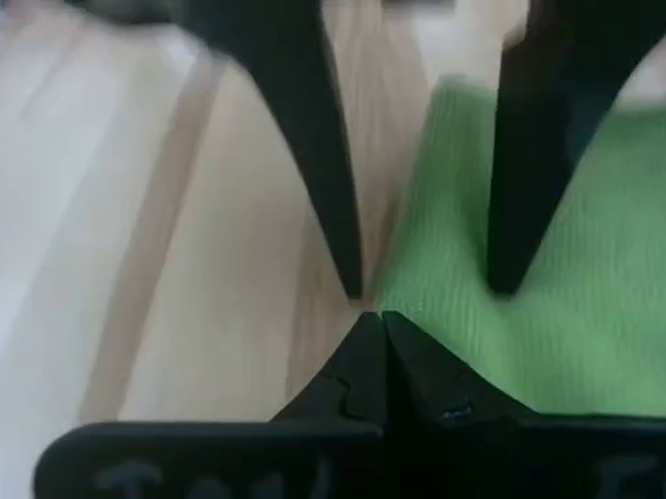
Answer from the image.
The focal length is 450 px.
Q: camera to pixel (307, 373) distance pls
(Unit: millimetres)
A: Its depth is about 120 mm.
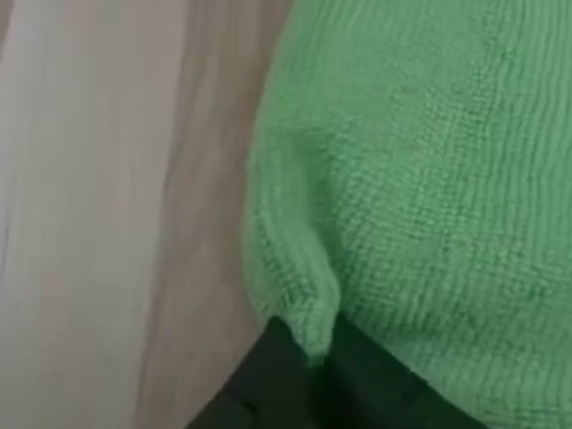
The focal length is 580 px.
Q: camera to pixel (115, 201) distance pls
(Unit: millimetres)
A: Its depth is about 115 mm.
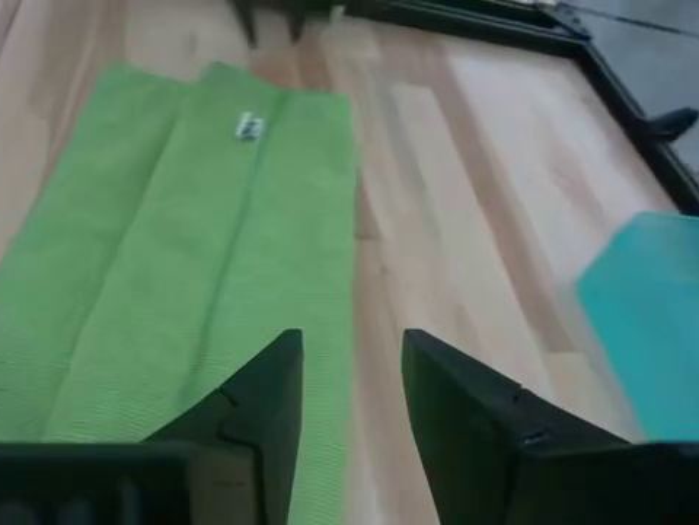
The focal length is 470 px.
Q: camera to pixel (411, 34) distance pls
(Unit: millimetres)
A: Its depth is about 509 mm.
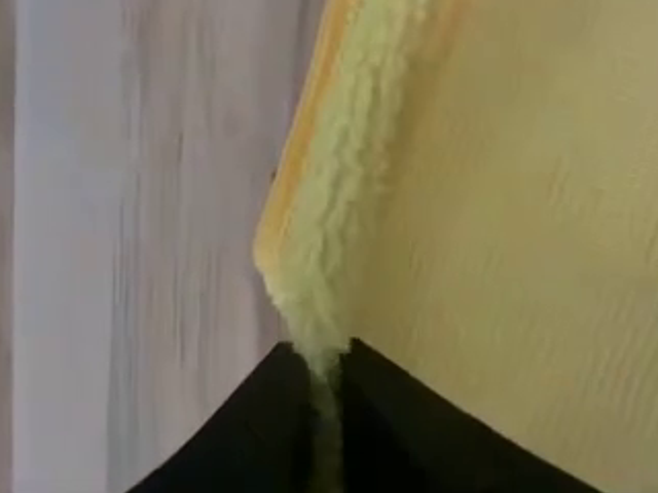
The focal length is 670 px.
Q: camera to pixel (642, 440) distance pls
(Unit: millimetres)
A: Its depth is about 129 mm.
